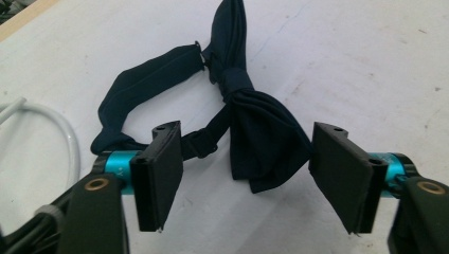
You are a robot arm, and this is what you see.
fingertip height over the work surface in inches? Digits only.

0.9

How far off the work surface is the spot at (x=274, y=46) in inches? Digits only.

0.0

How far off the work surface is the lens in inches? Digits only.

5.1

